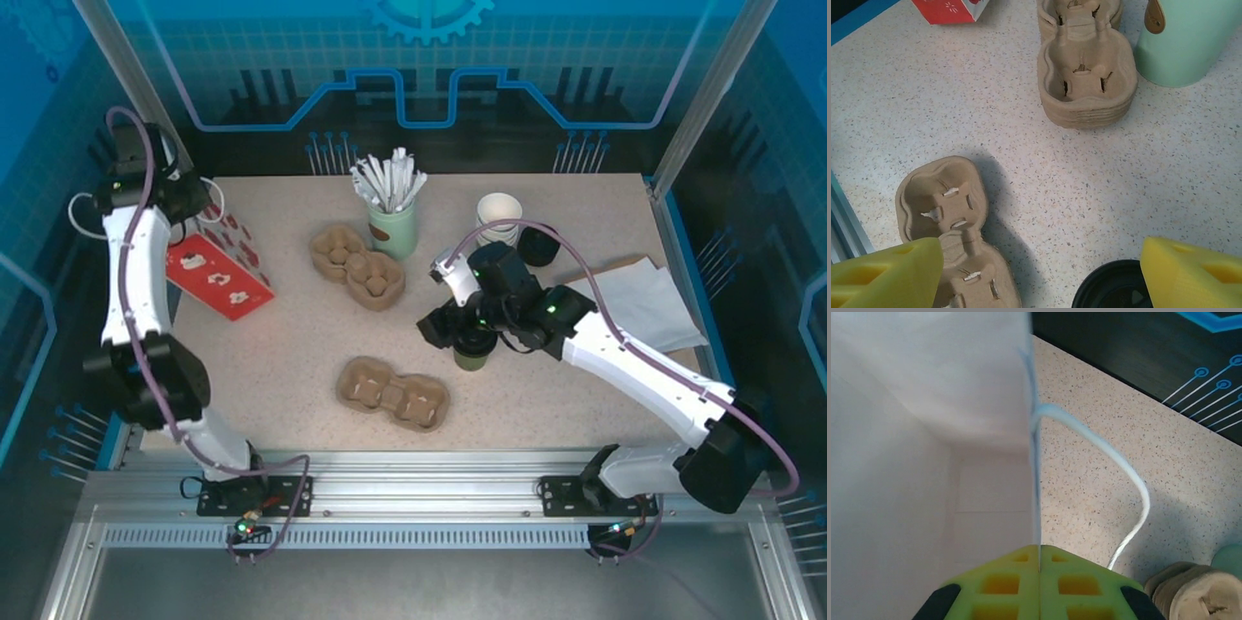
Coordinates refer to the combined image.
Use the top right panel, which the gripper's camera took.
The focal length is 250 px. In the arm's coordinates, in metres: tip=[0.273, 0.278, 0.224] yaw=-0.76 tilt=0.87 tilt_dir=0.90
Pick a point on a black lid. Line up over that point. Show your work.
Black lid: pixel (1113, 290)
Going straight down, the gripper lands at: (1060, 260)
Offset right in the image ≈ 0.038 m
Offset up in the image ≈ -0.021 m
Image right, in the arm's axes = (cos(yaw), sin(yaw)) = (cos(-0.76), sin(-0.76)) = (0.725, -0.689)
Image up, in the arm's axes = (-sin(yaw), cos(yaw)) = (0.689, 0.725)
Move = offset right × image right + offset up × image up = 0.038 × (0.725, -0.689) + (-0.021) × (0.689, 0.725) = (0.013, -0.041) m
Target = tip + move = (0.273, 0.278) + (0.013, -0.041) = (0.286, 0.237) m
Distance to move = √(0.013² + (-0.041)²) = 0.043 m
Lined up before moving (within 0.02 m)? 0.043 ≥ 0.02, so no
